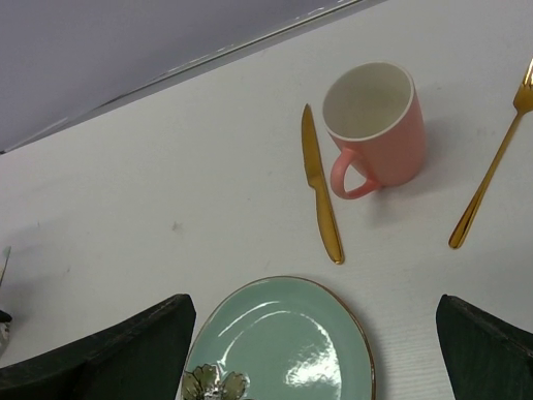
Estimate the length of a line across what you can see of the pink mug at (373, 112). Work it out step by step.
Actual size: about 11.3 cm
Edge pixels: (368, 63), (381, 187)
Apparent size = sqrt((381 - 368)^2 + (187 - 63)^2) = 125 px
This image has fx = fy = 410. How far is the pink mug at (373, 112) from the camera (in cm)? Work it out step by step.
Depth = focal length * actual size / apparent size = 410 * 11.3 / 125 = 37.1 cm
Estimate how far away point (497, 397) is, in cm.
9.9
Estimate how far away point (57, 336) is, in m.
0.528
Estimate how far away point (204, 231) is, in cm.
49.3
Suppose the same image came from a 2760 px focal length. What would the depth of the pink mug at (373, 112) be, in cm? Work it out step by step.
Depth = focal length * actual size / apparent size = 2760 * 11.3 / 125 = 249.5 cm
